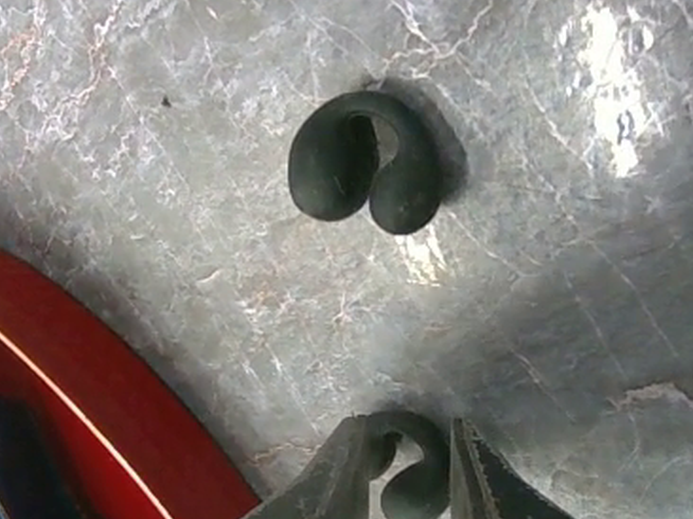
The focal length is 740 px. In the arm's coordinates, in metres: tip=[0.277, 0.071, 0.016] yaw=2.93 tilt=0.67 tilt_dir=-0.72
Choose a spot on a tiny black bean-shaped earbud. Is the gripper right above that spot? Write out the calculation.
Tiny black bean-shaped earbud: pixel (423, 487)
Going straight down, the gripper lands at: (427, 421)
Offset right in the image ~ 0.003 m
Offset up in the image ~ -0.013 m
Image right, in the arm's axes = (cos(yaw), sin(yaw)) = (cos(2.93), sin(2.93)) = (-0.978, 0.210)
Image up, in the arm's axes = (-sin(yaw), cos(yaw)) = (-0.210, -0.978)
Move = offset right * image right + offset up * image up = 0.003 * (-0.978, 0.210) + (-0.013) * (-0.210, -0.978) = (0.000, 0.013) m
New position = tip + move = (0.277, 0.071) + (0.000, 0.013) = (0.277, 0.084) m
Distance to move = sqrt(0.000**2 + 0.013**2) = 0.013 m
Lined up (within 0.02 m)? 0.013 < 0.02, so yes
